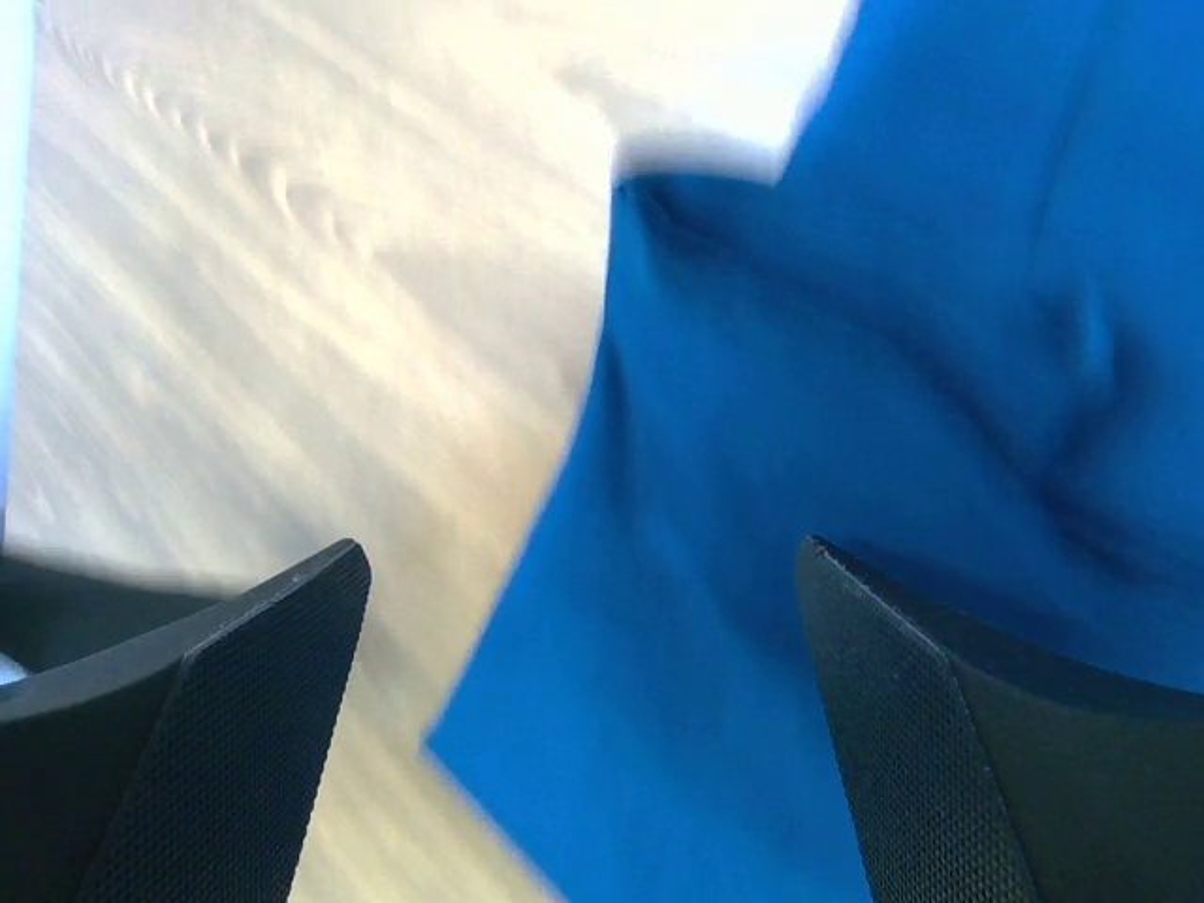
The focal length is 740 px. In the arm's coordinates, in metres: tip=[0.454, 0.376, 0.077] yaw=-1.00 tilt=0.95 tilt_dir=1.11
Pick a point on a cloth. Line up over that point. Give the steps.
Cloth: at (917, 352)
Where the gripper would land: (675, 522)
Offset right in the image: about 0.054 m
Offset up in the image: about 0.040 m
Image right, in the arm's axes = (cos(yaw), sin(yaw)) = (cos(-1.00), sin(-1.00)) = (0.540, -0.841)
Image up, in the arm's axes = (-sin(yaw), cos(yaw)) = (0.841, 0.540)
Move = offset right * image right + offset up * image up = 0.054 * (0.540, -0.841) + 0.040 * (0.841, 0.540) = (0.063, -0.024) m
Target = tip + move = (0.454, 0.376) + (0.063, -0.024) = (0.517, 0.352) m
Length of the move = sqrt(0.063^2 + (-0.024)^2) = 0.067 m
Lined up before moving (within 0.02 m)? 0.067 >= 0.02, so no
